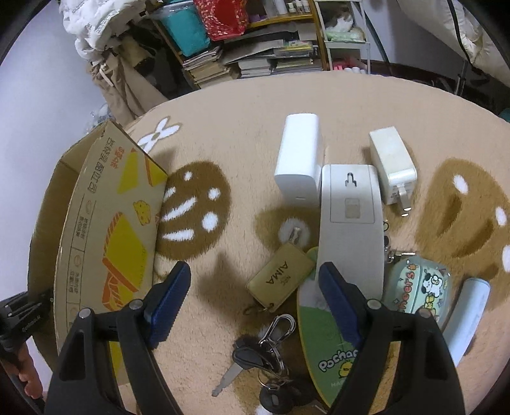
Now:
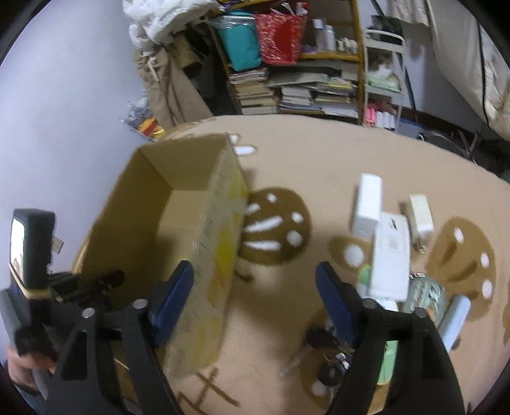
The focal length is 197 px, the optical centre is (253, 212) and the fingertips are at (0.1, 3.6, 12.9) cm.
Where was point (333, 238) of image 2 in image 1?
[263, 213]
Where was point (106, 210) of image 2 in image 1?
[38, 227]
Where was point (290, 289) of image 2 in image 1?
[208, 287]
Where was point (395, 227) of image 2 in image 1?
[355, 184]
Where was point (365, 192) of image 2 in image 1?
[290, 138]
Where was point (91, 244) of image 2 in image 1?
[31, 262]
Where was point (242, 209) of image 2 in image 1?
[155, 197]
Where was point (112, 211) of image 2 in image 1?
[43, 226]
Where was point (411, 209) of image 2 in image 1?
[375, 152]
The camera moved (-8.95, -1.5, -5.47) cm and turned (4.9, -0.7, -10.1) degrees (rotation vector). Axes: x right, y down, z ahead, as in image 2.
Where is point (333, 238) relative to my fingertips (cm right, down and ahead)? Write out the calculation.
Match in image 1: (263, 213)
Lens distortion: too large to triangulate
Depth by eye: about 22.1 cm
Right of the camera: about 9.6 cm
Down from the camera: about 3.1 cm
Offset = (right, down, depth) - fingertips = (9.6, 3.1, 22.1) - (0.1, 3.6, 12.9) = (9.5, -0.5, 9.2) cm
Would the fingertips close on that exact spot? no
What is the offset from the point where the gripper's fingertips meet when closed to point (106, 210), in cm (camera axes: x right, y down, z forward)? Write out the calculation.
Match in image 1: (38, 227)
Lens distortion: too large to triangulate
Depth by eye: about 18.9 cm
Right of the camera: about -17.6 cm
Down from the camera: about -0.2 cm
Offset = (right, down, depth) - fingertips = (-17.6, -0.2, 18.9) - (0.1, 3.6, 12.9) = (-17.7, -3.8, 6.0) cm
Would the fingertips close on that exact spot? no
